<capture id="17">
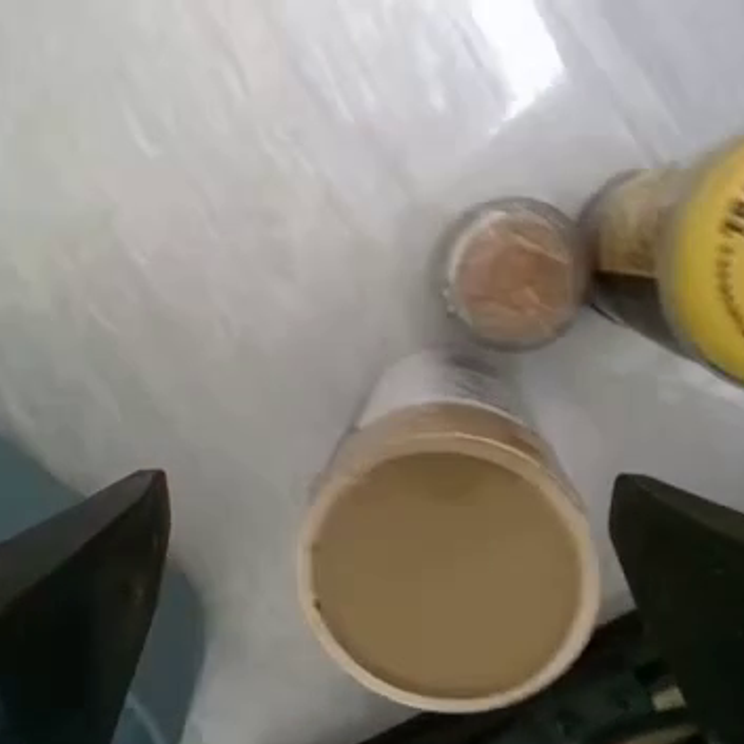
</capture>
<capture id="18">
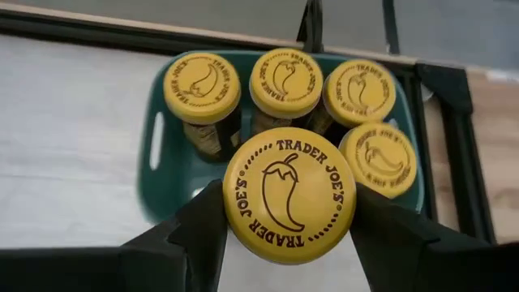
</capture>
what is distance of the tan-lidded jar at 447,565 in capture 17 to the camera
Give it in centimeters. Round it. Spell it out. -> fourteen centimetres
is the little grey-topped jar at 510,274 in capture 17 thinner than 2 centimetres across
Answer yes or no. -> no
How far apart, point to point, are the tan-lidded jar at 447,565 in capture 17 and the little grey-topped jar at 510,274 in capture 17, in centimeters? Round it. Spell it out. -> seven centimetres
